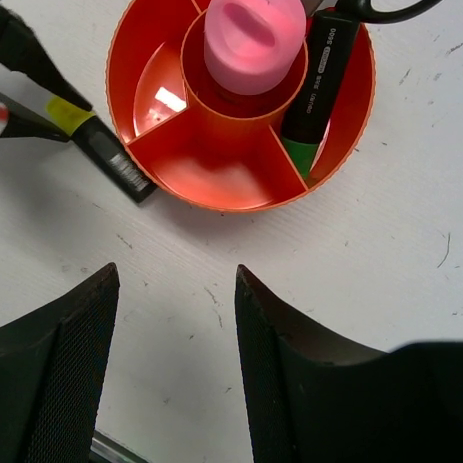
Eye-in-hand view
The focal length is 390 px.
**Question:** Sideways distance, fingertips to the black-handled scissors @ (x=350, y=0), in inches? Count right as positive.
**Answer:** 3.4

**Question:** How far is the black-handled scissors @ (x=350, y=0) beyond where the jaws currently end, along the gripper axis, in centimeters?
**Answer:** 13.7

